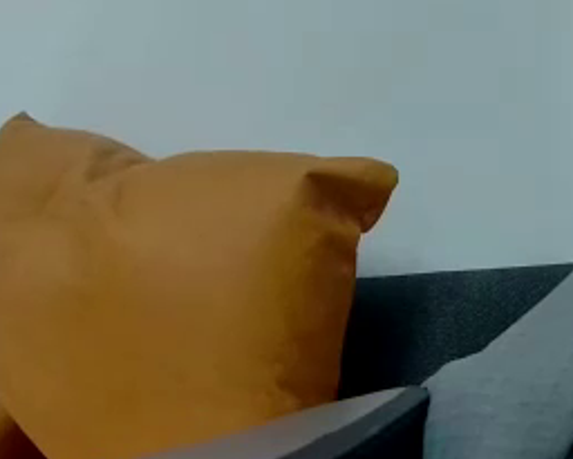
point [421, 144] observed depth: 314 mm
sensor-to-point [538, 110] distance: 260 mm
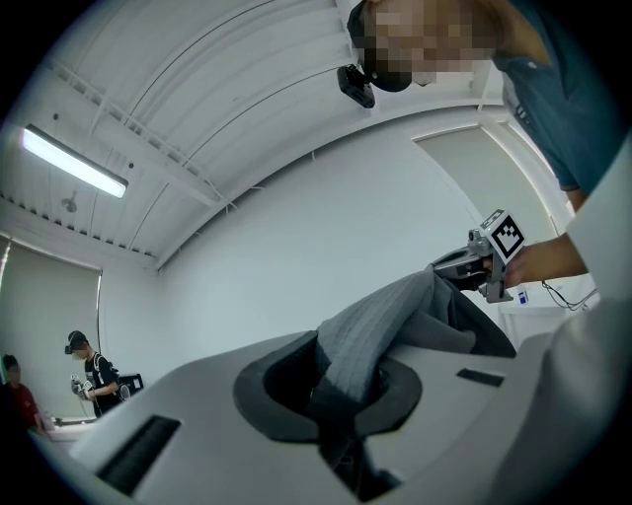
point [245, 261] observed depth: 1296 mm
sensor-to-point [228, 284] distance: 1303 mm
